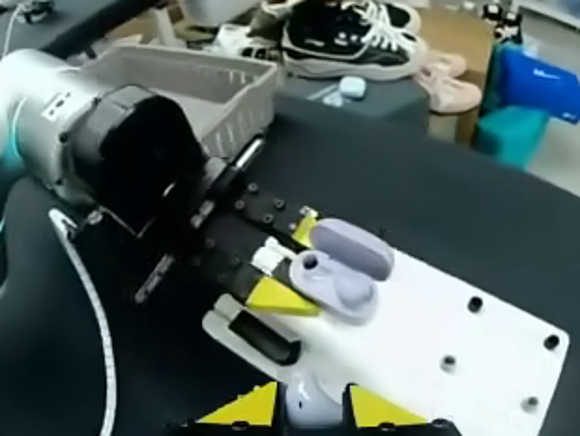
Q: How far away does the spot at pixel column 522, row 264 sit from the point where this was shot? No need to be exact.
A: 34 cm
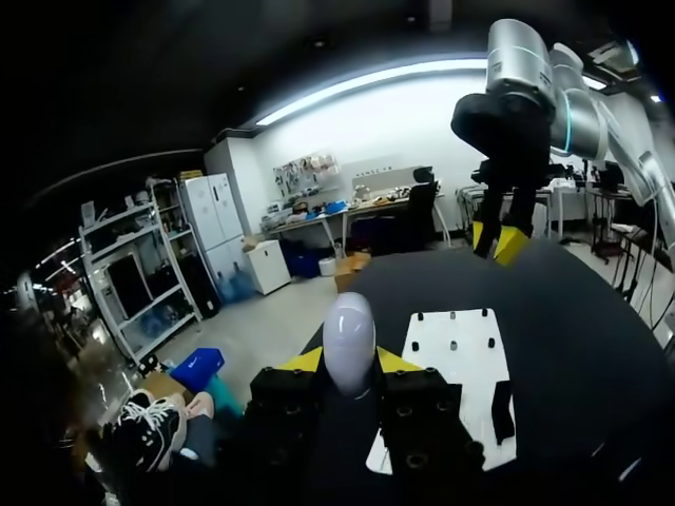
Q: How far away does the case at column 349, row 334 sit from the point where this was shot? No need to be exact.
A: 9 cm
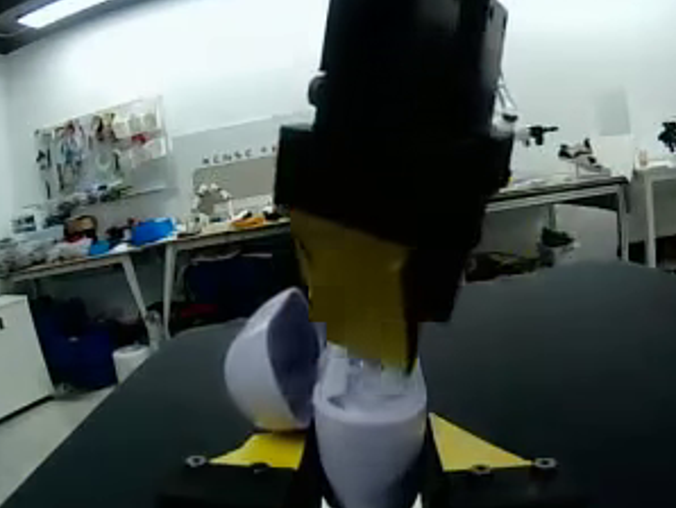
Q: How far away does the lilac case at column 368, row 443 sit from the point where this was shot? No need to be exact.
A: 9 cm
